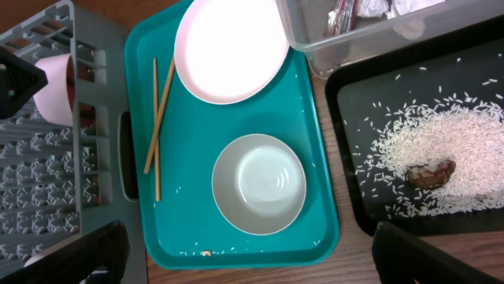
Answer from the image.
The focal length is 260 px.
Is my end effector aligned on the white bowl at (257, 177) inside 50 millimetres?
No

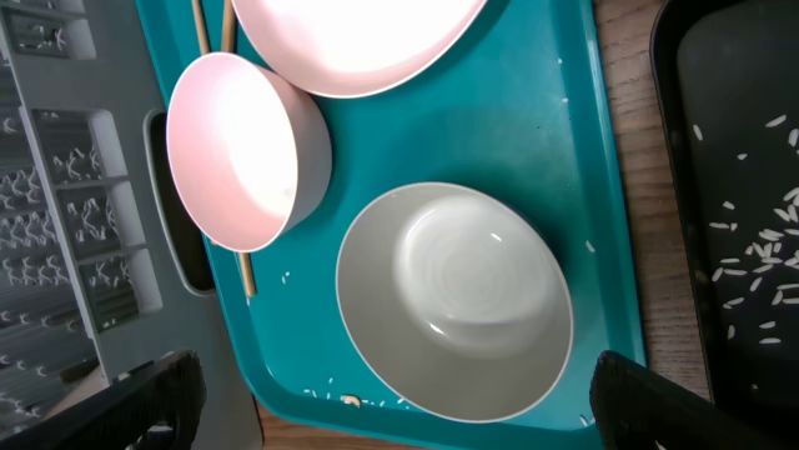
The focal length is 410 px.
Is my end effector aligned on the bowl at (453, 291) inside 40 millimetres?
No

